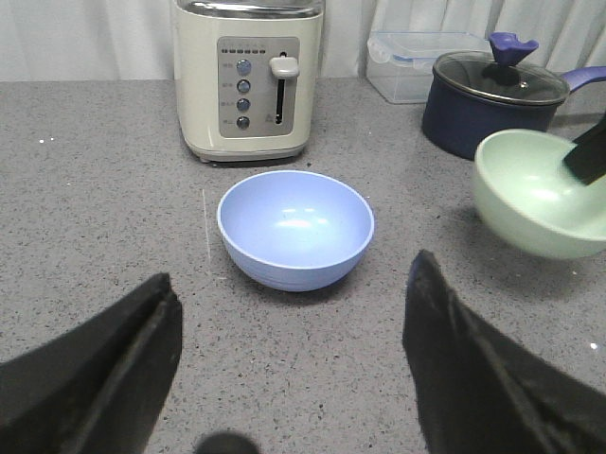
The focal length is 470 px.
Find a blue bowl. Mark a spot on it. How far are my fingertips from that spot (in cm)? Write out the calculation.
Where the fingertips would meet: pixel (301, 340), depth ≈ 11.6 cm
Blue bowl: pixel (295, 227), depth ≈ 45.4 cm
Ahead = object depth − fingertip depth = 45.4 − 11.6 = 33.8 cm
Right of the fingertips ≈ -0.7 cm
Down from the fingertips ≈ -1.4 cm
Distance = √(ahead² + right² + down²) = √(33.8² + (-0.7)² + (-1.4)²) = 33.8 cm
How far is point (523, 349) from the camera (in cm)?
8.5
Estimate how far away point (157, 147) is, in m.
0.568
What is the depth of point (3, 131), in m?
0.565
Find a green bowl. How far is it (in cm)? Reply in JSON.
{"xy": [528, 198], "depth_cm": 44.2}
